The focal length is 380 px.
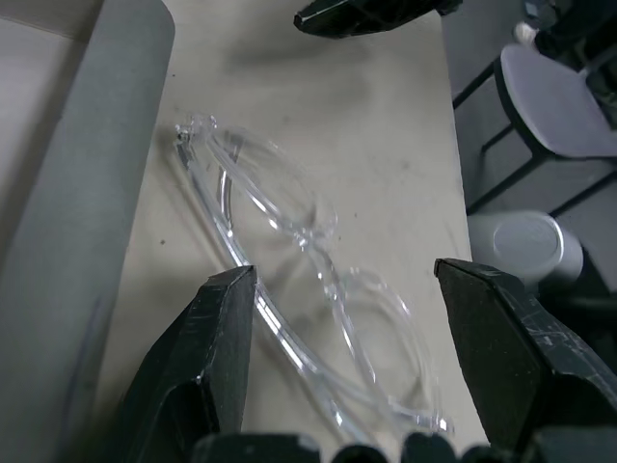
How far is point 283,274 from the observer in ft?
0.423

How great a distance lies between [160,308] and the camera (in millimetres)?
109

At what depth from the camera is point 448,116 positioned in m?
0.195

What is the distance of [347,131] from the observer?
0.542 feet

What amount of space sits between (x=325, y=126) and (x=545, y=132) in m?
0.879

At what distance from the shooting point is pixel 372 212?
154 mm

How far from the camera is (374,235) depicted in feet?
0.490

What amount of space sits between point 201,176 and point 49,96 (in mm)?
52

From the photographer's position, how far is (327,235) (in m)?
0.141

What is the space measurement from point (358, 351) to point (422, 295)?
0.037 m

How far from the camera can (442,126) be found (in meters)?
0.190

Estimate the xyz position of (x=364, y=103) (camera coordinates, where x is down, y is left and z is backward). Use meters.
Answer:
(-0.061, -0.026, -0.176)

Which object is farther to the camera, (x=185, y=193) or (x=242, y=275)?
(x=185, y=193)

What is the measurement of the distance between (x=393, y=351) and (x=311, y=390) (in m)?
0.034

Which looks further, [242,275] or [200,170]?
[200,170]

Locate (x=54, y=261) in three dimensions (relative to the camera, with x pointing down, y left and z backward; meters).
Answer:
(0.005, 0.052, -0.079)

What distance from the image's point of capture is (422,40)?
21.1cm

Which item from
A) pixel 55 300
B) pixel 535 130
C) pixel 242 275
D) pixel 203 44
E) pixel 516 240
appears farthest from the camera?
pixel 535 130

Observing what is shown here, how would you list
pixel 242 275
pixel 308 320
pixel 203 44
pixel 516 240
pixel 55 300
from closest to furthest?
pixel 55 300 < pixel 242 275 < pixel 308 320 < pixel 203 44 < pixel 516 240

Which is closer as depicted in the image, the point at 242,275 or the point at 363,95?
the point at 242,275

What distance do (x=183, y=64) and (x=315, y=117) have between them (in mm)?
56

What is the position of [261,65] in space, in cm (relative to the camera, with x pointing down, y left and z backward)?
(-7.2, 1.9, -16.1)

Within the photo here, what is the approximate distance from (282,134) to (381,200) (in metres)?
0.048
